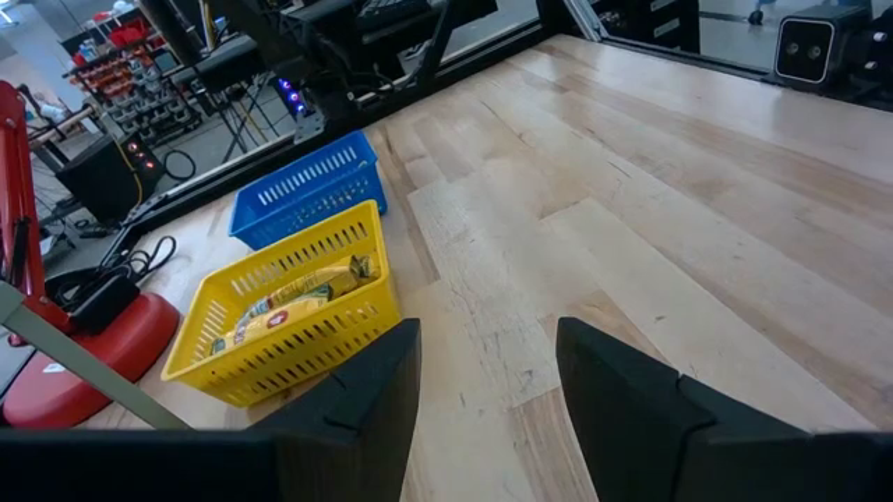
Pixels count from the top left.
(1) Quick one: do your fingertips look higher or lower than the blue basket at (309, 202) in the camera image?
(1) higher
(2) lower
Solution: (2)
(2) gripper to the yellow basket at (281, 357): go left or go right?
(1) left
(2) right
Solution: (1)
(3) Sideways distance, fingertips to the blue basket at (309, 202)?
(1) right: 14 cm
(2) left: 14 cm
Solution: (2)
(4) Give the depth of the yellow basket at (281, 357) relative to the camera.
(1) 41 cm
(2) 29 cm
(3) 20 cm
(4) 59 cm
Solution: (2)
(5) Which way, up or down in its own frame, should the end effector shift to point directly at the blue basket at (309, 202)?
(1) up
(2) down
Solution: (2)
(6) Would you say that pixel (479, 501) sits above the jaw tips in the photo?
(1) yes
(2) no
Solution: (2)
